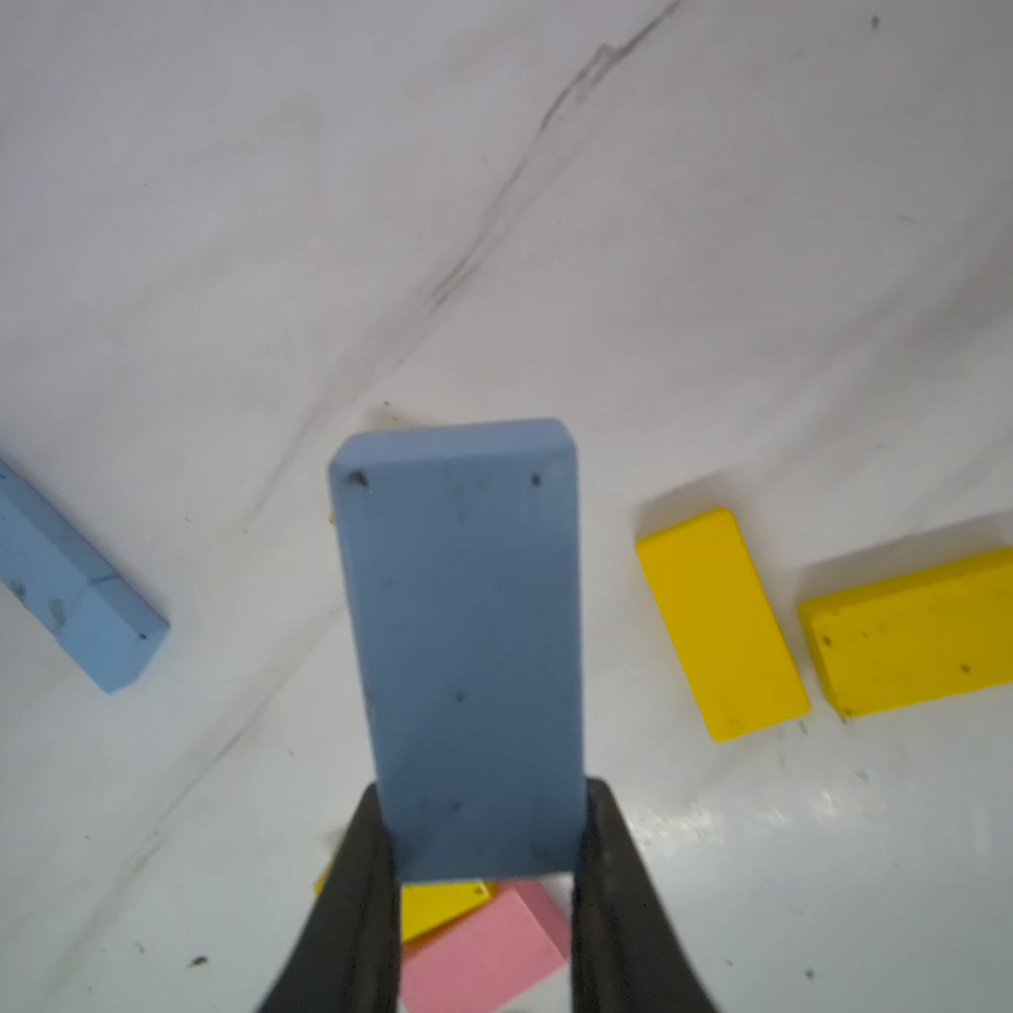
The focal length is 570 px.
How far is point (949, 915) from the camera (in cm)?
17.7
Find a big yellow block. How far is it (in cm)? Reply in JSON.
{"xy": [433, 903], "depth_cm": 19.8}
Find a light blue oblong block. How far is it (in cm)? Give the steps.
Location: (456, 504)
Endpoints: (358, 662), (580, 644)
Span in the image = √((580 - 358)² + (662 - 644)²) = 223 px
True span ≈ 2.8 cm
Distance from the camera = focal length · true span / span in the image = 570 · 2.8 / 223 = 7.2 cm
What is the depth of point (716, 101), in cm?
17.9
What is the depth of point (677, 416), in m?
0.186
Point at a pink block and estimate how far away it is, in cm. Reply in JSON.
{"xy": [507, 946], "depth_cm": 19.3}
